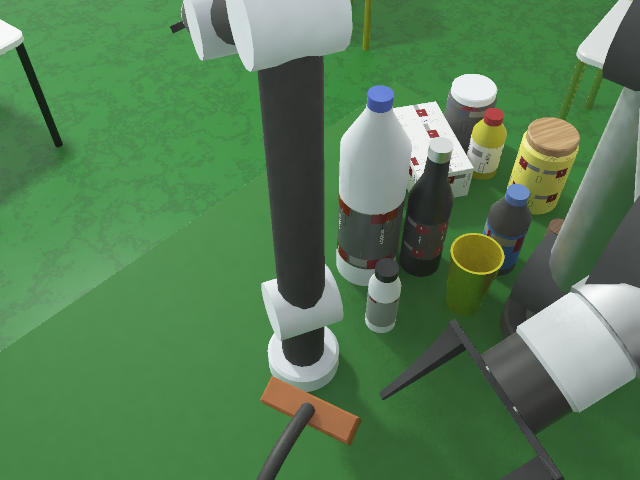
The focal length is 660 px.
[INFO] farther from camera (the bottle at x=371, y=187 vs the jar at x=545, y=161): The jar.
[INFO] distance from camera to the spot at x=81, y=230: 85.3 in.
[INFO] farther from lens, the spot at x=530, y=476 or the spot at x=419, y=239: The spot at x=419, y=239.
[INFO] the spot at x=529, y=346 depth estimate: 18.1 in.
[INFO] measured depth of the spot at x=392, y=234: 34.9 in.
